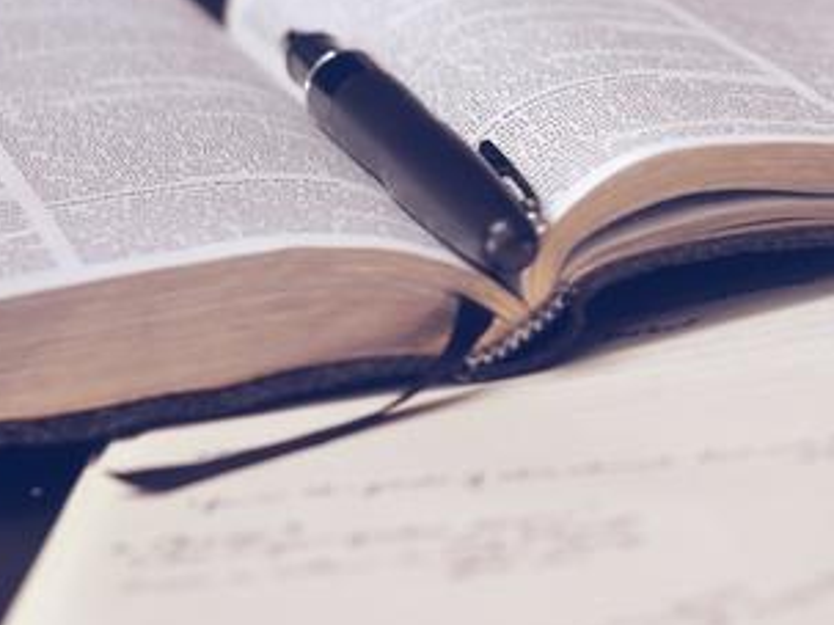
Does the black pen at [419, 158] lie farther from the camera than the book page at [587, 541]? yes
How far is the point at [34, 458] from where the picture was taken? 0.541 meters
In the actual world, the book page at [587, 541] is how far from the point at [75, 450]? 0.090 meters
